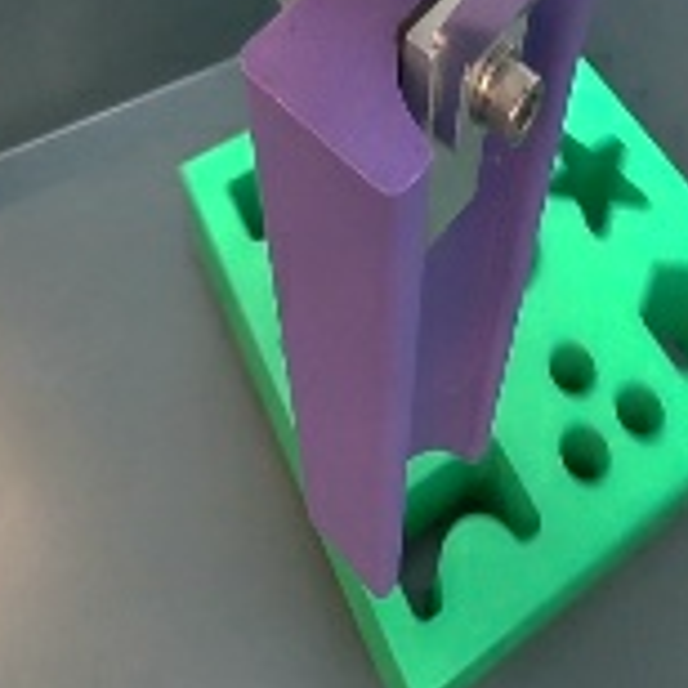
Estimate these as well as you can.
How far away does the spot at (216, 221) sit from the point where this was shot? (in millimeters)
349 mm
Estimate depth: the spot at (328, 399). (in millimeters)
166 mm
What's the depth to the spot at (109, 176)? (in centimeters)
42.7 cm
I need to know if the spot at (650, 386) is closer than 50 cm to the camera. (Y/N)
Y
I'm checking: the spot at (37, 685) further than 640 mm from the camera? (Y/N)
N
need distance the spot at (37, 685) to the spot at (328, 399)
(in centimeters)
21.7 cm
